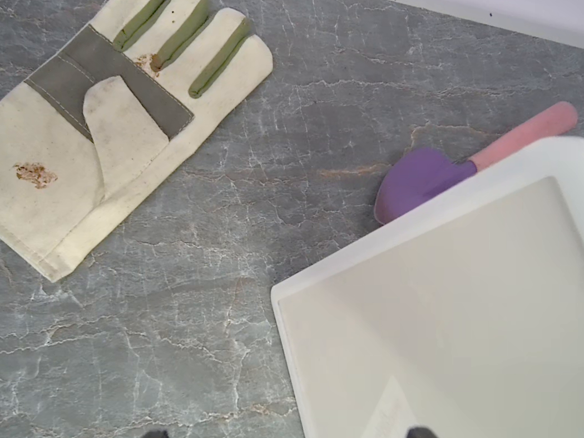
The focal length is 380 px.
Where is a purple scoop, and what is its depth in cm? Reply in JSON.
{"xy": [425, 174], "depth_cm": 33.2}
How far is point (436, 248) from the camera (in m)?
0.15
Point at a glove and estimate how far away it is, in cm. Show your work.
Pixel: (58, 163)
Edge pixels: (50, 58), (166, 177)
Size in pixels = sqrt((166 - 50)^2 + (177 - 58)^2) = 166 px
Actual size: about 13.6 cm
Depth = focal length * actual size / size in pixels = 380 * 13.6 / 166 = 31.1 cm
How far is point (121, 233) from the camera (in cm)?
28.8
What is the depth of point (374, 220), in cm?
32.5
